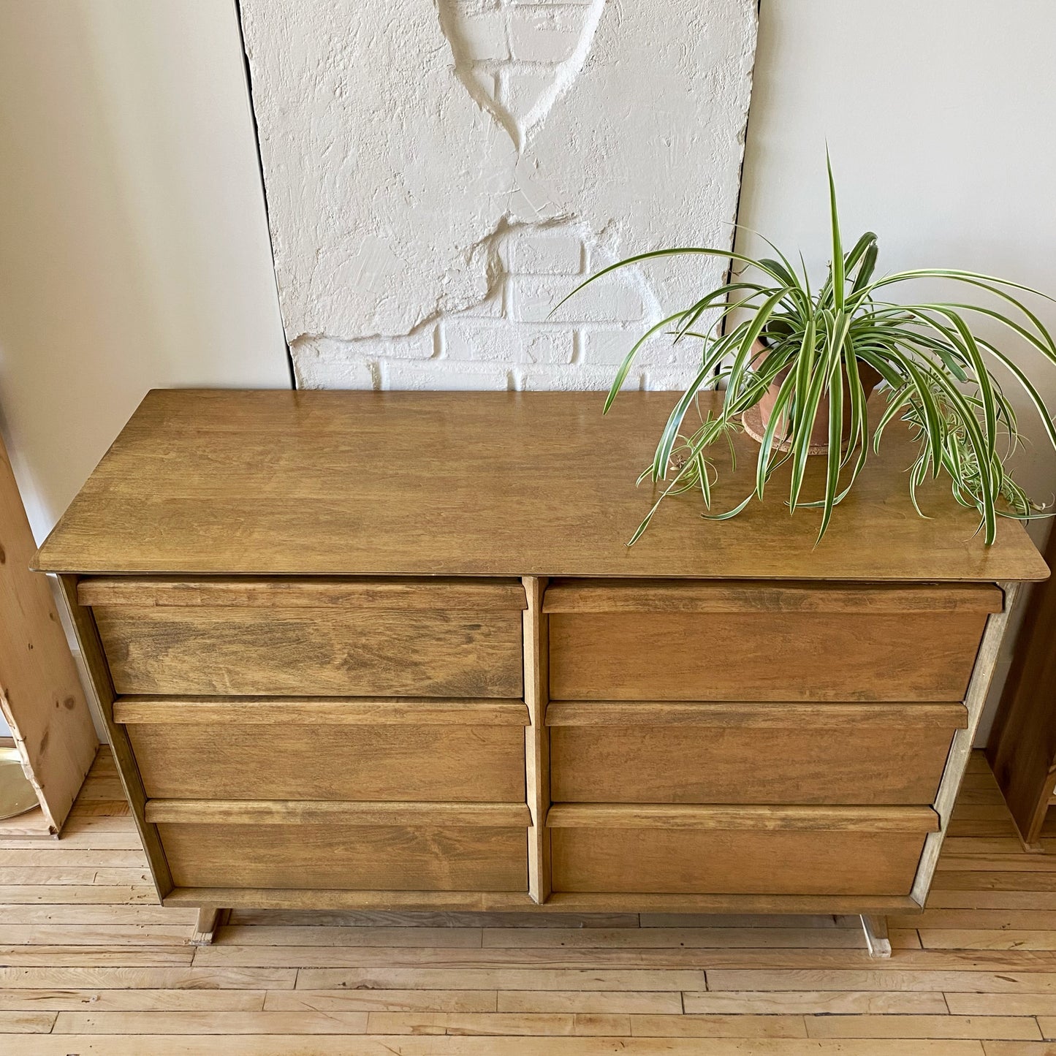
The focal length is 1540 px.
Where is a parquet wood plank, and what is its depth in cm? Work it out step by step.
Position in the image: (818, 1003)
Edge pixels: (682, 1001), (944, 1003)
Span in pixels = sqrt((944 - 682)**2 + (1003 - 1001)**2) = 262 px
True span ~ 37.7 cm
Distance from the camera = focal length * true span / span in pixels = 1540 * 37.7 / 262 = 221.6 cm
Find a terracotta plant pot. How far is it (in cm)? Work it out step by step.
Position in the image: (821, 418)
Edge pixels: (744, 424), (878, 382)
Span in pixels = sqrt((878 - 744)**2 + (424 - 382)**2) = 140 px
True span ~ 18.8 cm
Distance from the camera = focal length * true span / span in pixels = 1540 * 18.8 / 140 = 206.8 cm
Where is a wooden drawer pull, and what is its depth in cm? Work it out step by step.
Position in the image: (764, 599)
Edge pixels: (543, 599), (1003, 599)
Span in pixels = 1003 - 543 = 460 px
True span ~ 56.5 cm
Distance from the camera = focal length * true span / span in pixels = 1540 * 56.5 / 460 = 189.2 cm
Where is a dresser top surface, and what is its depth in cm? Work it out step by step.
Position in the image: (481, 493)
Edge pixels: (89, 479), (1027, 538)
Span in pixels = sqrt((1027 - 89)**2 + (538 - 479)**2) = 940 px
True span ~ 120.8 cm
Distance from the camera = focal length * true span / span in pixels = 1540 * 120.8 / 940 = 197.9 cm
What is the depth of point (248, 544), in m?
1.907
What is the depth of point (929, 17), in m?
2.005
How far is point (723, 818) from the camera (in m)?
2.085
